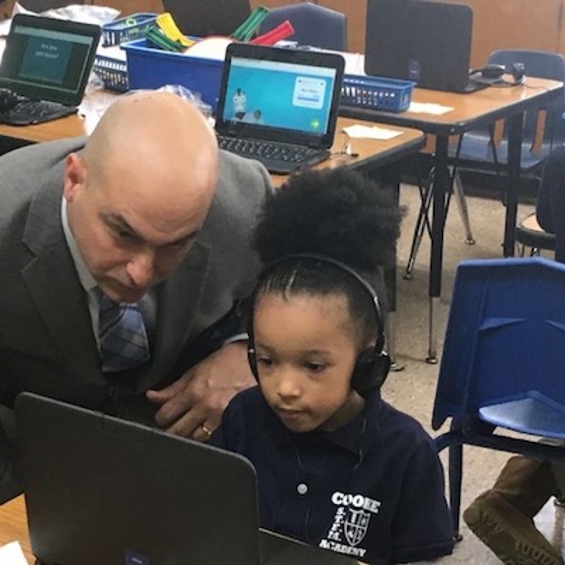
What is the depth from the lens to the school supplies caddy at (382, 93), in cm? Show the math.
Opposite edges: (341, 89), (411, 98)
True size parallel to the image plane: about 21.3 cm
Apparent size = sqrt((411 - 341)^2 + (98 - 89)^2) = 71 px
Focal length: about 1280 px
Distance = focal length * true size / apparent size = 1280 * 21.3 / 71 = 384.0 cm
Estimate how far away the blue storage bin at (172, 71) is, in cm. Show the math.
Opposite edges: (121, 48), (222, 73)
True size parallel to the image plane: about 30.5 cm
Apparent size = sqrt((222 - 121)^2 + (73 - 48)^2) = 104 px
Distance = focal length * true size / apparent size = 1280 * 30.5 / 104 = 375.4 cm
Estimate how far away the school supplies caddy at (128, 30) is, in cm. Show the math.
Opposite edges: (101, 36), (155, 20)
True size parallel to the image plane: about 19.6 cm
Apparent size = sqrt((155 - 101)^2 + (36 - 20)^2) = 56 px
Distance = focal length * true size / apparent size = 1280 * 19.6 / 56 = 448.0 cm
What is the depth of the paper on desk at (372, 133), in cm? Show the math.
Opposite edges: (341, 128), (401, 134)
True size parallel to the image plane: about 16.9 cm
Apparent size = sqrt((401 - 341)^2 + (134 - 128)^2) = 60 px
Distance = focal length * true size / apparent size = 1280 * 16.9 / 60 = 360.5 cm
